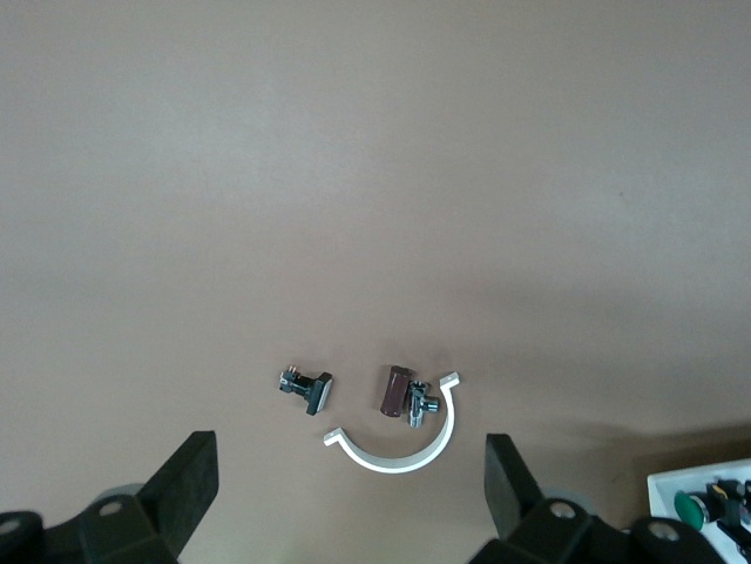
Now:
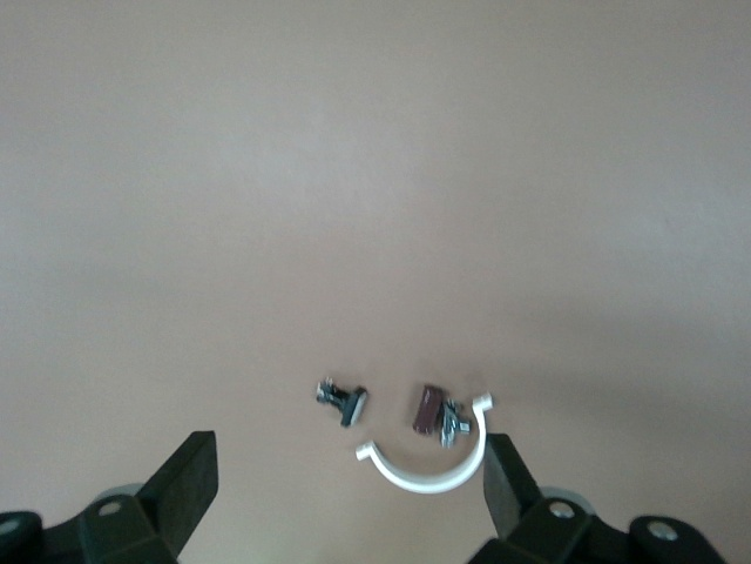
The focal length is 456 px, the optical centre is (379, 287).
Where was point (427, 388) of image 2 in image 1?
[394, 370]
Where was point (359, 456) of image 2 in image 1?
[327, 443]
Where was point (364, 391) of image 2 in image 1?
[329, 377]
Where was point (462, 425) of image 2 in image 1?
[430, 405]
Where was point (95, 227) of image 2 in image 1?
[20, 216]
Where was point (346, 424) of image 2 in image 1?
[312, 412]
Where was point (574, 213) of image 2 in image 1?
[533, 187]
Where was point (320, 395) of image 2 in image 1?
[284, 384]
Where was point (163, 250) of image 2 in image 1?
[103, 239]
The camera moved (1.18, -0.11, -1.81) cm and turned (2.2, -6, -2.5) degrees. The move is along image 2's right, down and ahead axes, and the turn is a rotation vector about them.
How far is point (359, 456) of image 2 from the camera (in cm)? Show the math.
Match in image 1: (327, 443)
Lens distortion: small
Corrected for the turn = (327, 443) rotated by (-2.2, 6, 2.5) degrees = (367, 460)
Parallax in x = 367 - 359 = 8 px, too small to triangulate
Estimated depth ≈ 62.7 cm
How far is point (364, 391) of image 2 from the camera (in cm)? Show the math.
Match in image 1: (329, 377)
Lens distortion: small
Corrected for the turn = (329, 377) rotated by (-2.2, 6, 2.5) degrees = (372, 393)
Parallax in x = 372 - 364 = 8 px, too small to triangulate
Estimated depth ≈ 62.2 cm
